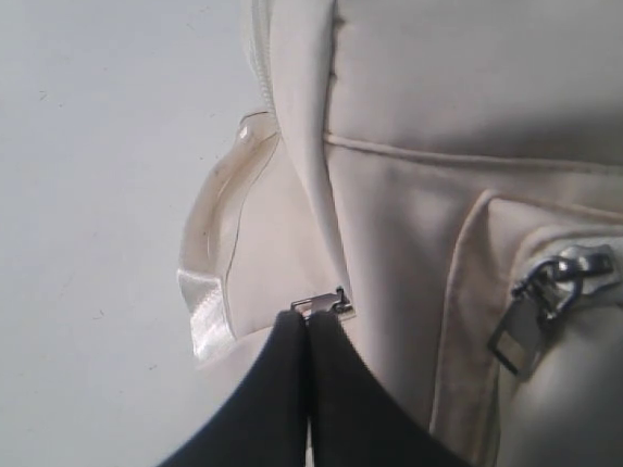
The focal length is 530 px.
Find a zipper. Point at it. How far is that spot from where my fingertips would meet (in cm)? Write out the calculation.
Where the fingertips would meet: pixel (305, 349), depth ≈ 12.0 cm
Zipper: pixel (569, 275), depth ≈ 10.4 cm
Ahead = object depth - fingertip depth = 10.4 - 12.0 = -1.6 cm
Right of the fingertips ≈ 5.1 cm
Down from the fingertips ≈ -1.9 cm
Distance = √(ahead² + right² + down²) = √((-1.6)² + 5.1² + (-1.9)²) = 5.7 cm
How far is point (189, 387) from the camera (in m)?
0.257
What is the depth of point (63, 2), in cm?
61.3
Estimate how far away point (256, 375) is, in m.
0.088
